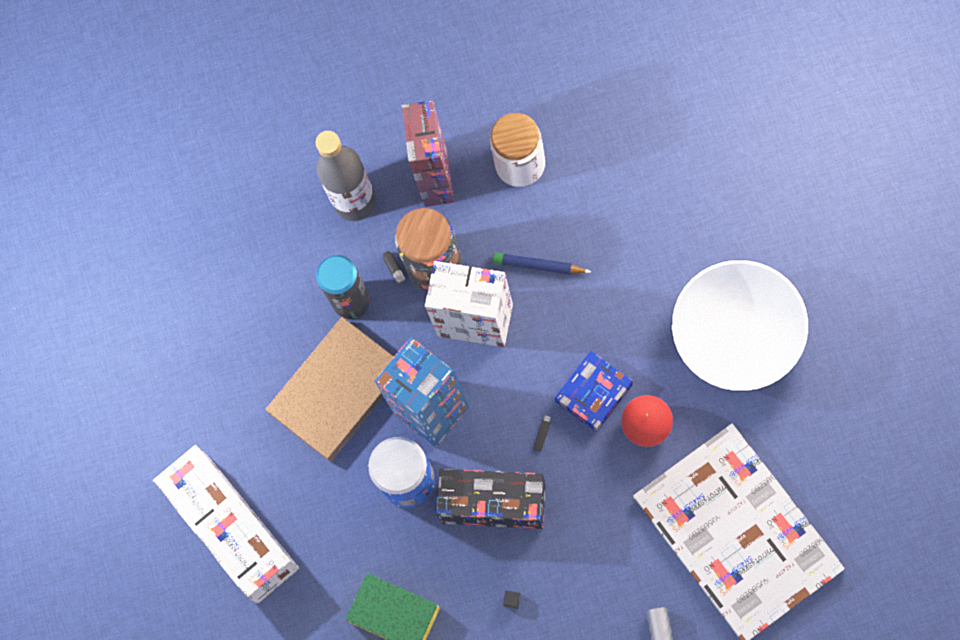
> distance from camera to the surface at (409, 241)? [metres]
It's roughly 2.43 m from the lens.
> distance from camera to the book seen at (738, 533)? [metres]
It's roughly 2.43 m from the lens.
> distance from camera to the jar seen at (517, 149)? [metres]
It's roughly 2.48 m from the lens.
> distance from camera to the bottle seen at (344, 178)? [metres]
It's roughly 2.45 m from the lens.
